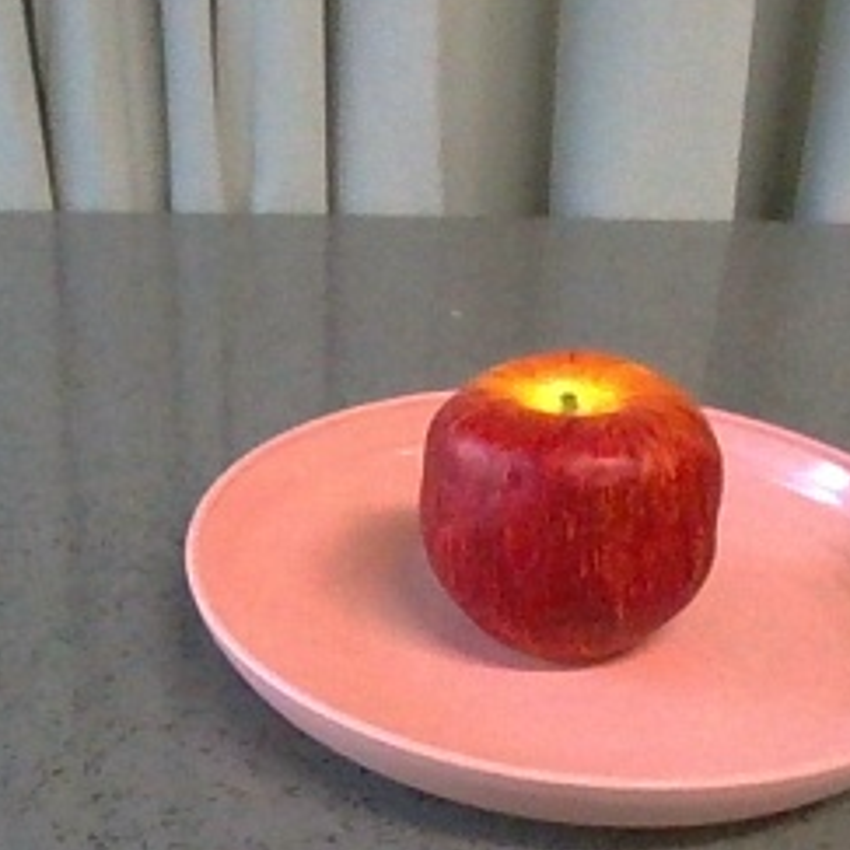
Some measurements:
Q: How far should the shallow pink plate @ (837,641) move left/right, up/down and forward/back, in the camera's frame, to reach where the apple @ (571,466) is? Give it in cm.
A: 7.3 left, 3.9 up, 4.7 back
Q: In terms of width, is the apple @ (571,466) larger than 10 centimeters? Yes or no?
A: no
